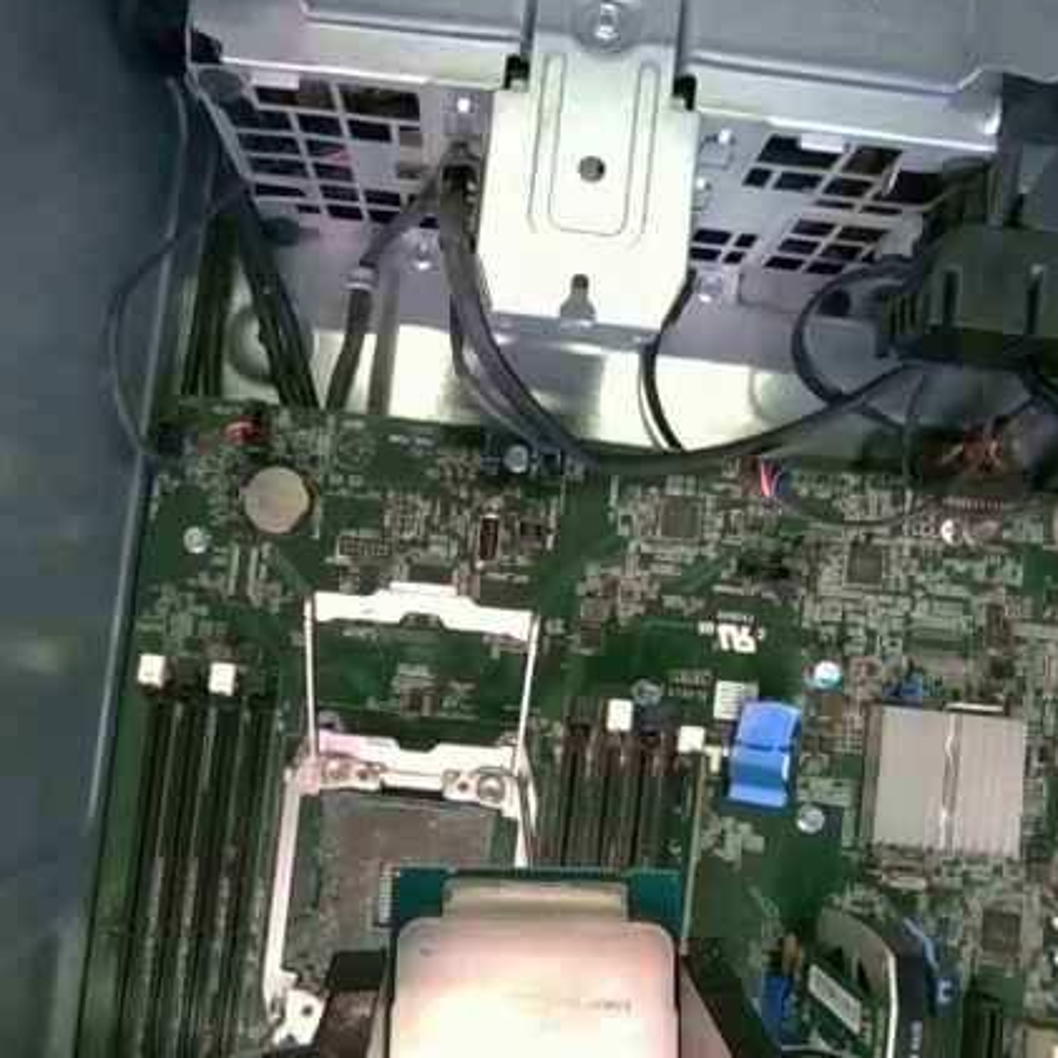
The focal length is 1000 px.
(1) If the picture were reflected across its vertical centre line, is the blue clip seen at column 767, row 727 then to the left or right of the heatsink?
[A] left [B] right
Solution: [B]
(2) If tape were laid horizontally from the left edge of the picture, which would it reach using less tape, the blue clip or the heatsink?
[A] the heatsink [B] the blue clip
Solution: [B]
